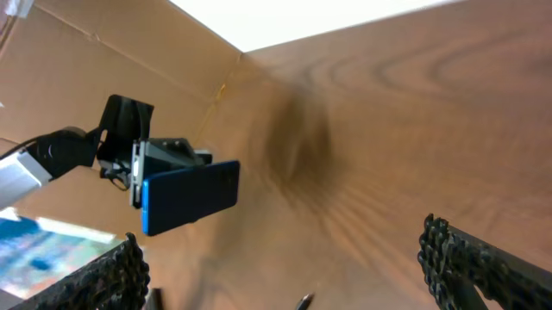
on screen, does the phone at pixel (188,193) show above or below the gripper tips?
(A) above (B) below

A

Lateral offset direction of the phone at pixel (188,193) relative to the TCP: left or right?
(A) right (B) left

B

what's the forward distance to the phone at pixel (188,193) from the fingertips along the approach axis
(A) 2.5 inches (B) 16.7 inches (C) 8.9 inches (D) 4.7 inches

C

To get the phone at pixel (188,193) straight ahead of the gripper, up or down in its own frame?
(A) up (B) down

B

